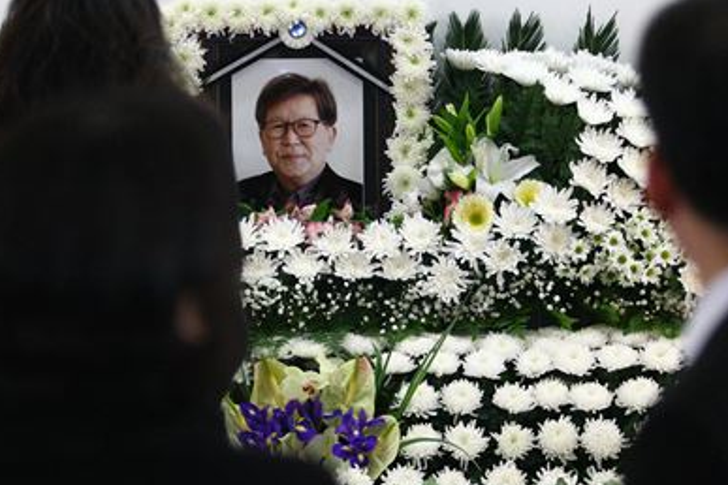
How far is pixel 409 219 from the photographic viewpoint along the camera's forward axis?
709 centimetres

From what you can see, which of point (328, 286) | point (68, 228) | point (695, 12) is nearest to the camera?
point (68, 228)

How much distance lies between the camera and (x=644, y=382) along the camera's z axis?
20.7 ft

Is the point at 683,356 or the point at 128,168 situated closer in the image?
the point at 128,168

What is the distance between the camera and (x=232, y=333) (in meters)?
2.14

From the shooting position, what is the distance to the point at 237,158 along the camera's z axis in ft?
26.4

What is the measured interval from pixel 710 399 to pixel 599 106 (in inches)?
207

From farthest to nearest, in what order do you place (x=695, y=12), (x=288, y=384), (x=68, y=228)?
1. (x=288, y=384)
2. (x=695, y=12)
3. (x=68, y=228)

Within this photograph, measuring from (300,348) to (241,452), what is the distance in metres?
4.31

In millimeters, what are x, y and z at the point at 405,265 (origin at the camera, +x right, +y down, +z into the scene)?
(97, 55, 6827)

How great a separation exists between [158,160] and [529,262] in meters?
4.91

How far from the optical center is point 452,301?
22.6 ft

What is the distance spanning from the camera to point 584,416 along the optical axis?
20.8 ft

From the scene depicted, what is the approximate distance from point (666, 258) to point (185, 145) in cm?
488

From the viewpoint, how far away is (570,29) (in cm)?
879

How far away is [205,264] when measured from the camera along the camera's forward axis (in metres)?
2.05

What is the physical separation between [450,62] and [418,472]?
2536 millimetres

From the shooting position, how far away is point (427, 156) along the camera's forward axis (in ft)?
26.2

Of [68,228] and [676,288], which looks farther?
[676,288]

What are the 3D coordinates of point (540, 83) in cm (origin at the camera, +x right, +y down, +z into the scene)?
(47, -42, 773)

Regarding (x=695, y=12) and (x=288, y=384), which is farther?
(x=288, y=384)

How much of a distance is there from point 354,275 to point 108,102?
467cm

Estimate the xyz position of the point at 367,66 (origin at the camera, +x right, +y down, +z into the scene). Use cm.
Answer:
(1, -48, 804)
